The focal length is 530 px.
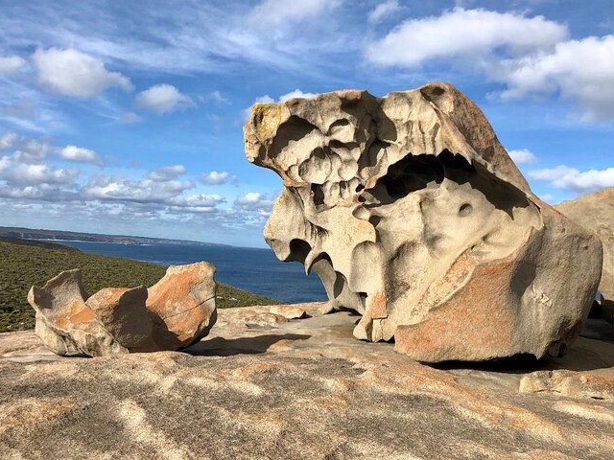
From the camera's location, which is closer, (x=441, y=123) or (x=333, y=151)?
(x=441, y=123)

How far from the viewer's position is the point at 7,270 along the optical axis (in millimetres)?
35957

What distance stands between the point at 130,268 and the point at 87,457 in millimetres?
47168

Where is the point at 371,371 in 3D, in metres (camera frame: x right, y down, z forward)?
(0.86, 1.87, 7.00)

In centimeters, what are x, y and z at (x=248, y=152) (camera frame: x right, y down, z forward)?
(-134, -179, 1227)

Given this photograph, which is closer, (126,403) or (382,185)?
(126,403)

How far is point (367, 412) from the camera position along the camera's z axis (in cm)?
547

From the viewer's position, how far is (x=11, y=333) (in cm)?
1251

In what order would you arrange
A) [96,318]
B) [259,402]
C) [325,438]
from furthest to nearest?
1. [96,318]
2. [259,402]
3. [325,438]

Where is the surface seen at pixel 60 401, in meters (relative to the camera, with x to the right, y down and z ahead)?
(-2.52, 1.76, 5.45)

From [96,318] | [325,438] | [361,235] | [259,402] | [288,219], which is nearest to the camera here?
[325,438]

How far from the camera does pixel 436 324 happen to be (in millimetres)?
8621

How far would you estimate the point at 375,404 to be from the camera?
5.73 metres

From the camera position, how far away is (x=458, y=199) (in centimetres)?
1027

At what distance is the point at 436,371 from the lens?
748 cm

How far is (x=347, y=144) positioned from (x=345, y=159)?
1.39 ft

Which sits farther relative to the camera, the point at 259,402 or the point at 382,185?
the point at 382,185

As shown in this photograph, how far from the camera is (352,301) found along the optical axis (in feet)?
40.4

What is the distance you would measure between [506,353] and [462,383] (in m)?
1.77

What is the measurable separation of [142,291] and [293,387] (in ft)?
11.8

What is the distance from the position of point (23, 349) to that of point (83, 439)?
21.3ft

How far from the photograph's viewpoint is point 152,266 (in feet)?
185

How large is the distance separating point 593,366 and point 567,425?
16.2 feet
